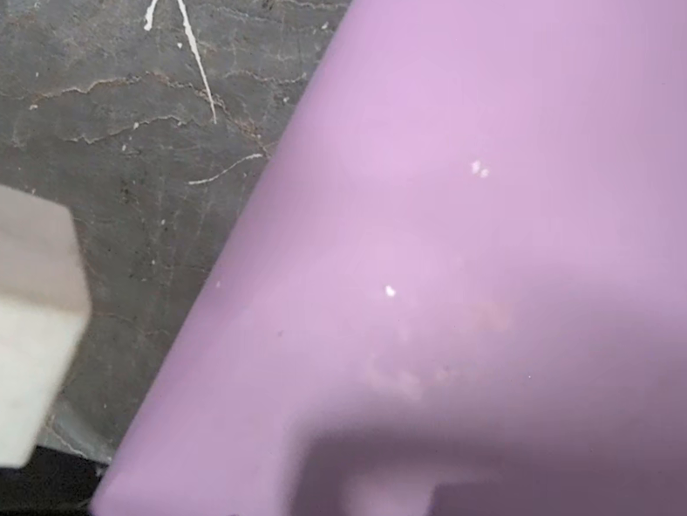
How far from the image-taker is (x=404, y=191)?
9.9 cm

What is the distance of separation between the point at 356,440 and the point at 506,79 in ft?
0.202

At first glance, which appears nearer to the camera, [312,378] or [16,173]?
[312,378]

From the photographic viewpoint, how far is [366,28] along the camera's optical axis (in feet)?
0.345

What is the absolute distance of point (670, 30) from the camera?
83mm

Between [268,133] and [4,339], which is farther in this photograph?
[268,133]

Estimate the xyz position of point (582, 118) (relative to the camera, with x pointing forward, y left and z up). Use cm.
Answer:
(8.7, -3.6, 2.0)

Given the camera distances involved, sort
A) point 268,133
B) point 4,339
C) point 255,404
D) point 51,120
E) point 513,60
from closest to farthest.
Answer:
point 4,339
point 513,60
point 255,404
point 268,133
point 51,120

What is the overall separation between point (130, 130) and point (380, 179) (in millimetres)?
167

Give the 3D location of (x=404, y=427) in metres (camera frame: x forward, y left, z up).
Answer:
(0.100, -0.010, -0.026)

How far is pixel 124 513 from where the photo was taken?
122 mm

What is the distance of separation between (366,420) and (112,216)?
169 mm

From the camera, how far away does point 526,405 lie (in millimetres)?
92

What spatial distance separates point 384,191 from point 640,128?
40 mm

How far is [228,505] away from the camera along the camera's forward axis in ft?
0.371

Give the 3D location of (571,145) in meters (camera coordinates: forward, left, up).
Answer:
(0.088, -0.034, 0.016)

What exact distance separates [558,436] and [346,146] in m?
0.056

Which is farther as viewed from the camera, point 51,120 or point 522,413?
point 51,120

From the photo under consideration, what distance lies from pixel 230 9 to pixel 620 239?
0.182 metres

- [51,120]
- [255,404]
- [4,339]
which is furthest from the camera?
[51,120]

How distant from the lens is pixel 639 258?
0.278 ft

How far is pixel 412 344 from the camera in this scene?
9.9 cm

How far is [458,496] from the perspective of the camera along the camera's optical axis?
3.80 inches
